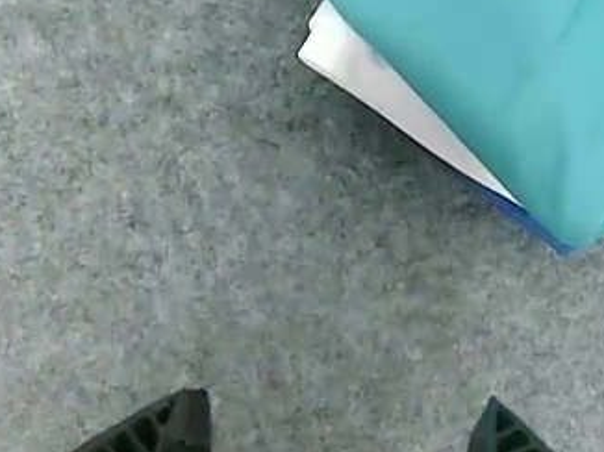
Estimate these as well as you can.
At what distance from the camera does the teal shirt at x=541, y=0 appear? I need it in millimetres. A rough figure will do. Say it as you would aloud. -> two hundred three millimetres
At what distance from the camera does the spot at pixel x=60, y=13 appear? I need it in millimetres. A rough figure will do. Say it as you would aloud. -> two hundred forty-nine millimetres
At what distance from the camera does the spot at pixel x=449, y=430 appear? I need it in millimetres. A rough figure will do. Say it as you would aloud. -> two hundred fifty-four millimetres
